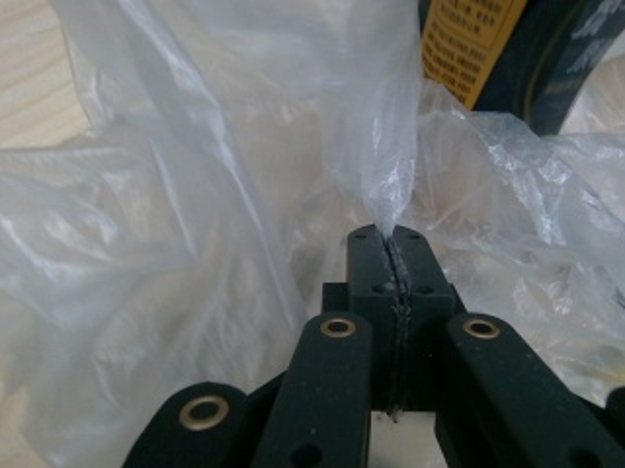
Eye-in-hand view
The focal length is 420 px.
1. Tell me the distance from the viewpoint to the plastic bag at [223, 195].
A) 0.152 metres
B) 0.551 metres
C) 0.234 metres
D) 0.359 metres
A
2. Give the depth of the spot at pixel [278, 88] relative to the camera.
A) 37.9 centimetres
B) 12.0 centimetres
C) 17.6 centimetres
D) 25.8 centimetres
C
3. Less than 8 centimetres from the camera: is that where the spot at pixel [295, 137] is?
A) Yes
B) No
B
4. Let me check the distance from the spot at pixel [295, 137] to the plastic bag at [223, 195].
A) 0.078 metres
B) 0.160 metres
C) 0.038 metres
C
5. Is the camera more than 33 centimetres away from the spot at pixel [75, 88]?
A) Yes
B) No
B
